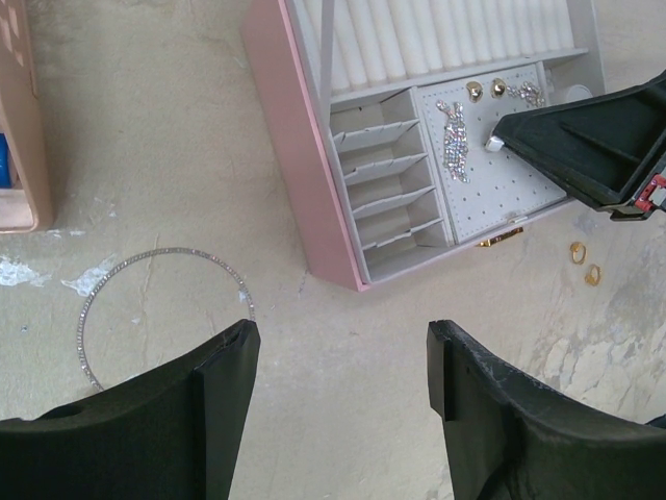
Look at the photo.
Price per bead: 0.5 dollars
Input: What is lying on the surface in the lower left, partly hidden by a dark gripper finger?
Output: a thin, sparkly loop like a necklace
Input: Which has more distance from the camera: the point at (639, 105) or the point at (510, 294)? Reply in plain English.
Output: Comparing the point at (639, 105) and the point at (510, 294), the more distant object is the point at (510, 294).
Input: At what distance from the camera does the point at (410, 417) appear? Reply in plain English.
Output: The camera sees the point at (410, 417) at a depth of 36.2 cm.
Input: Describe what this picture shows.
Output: A robot gripper's view of an open pink and white jewelry box on a pale, worn surface, with sparkly and gold-coloured jewelry in and around it and another black gripper reaching in.
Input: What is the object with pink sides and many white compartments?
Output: It is an open jewelry box.
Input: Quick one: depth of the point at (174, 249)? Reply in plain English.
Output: From the lens, the point at (174, 249) is about 28.6 cm away.
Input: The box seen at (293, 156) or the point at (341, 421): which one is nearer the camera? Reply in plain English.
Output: Out of the box seen at (293, 156) and the point at (341, 421), closest to the camera is the box seen at (293, 156).
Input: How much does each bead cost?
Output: 0.5 dollars
